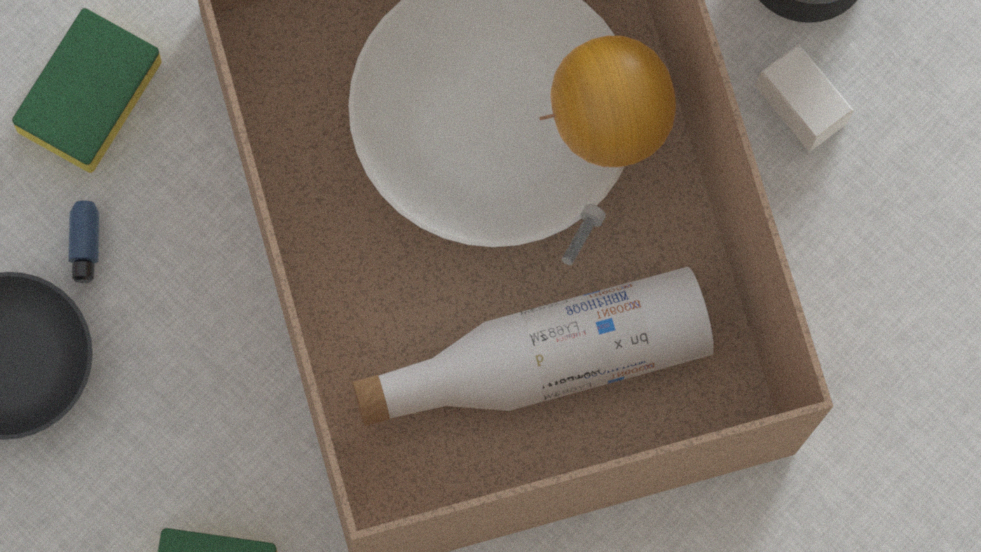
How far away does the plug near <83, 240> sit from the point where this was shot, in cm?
roughly 186 cm
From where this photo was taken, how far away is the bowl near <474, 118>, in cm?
roughly 190 cm
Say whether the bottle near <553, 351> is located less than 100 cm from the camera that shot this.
no
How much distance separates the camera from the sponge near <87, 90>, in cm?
roughly 188 cm
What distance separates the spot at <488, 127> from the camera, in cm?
roughly 190 cm
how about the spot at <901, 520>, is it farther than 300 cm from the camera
no
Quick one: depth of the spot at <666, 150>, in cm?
roughly 191 cm
